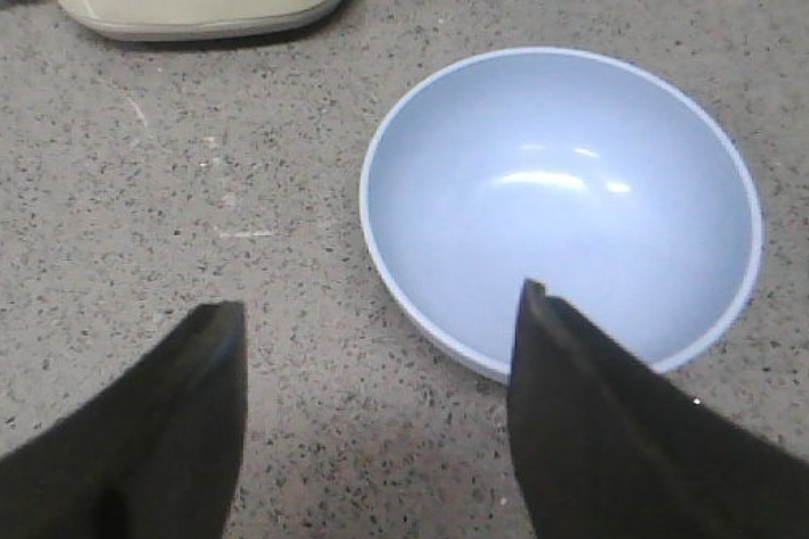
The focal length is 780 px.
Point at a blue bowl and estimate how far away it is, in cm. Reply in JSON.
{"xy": [555, 167], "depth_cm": 32.7}
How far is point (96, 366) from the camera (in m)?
0.296
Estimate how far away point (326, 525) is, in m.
0.262
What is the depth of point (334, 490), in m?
0.269
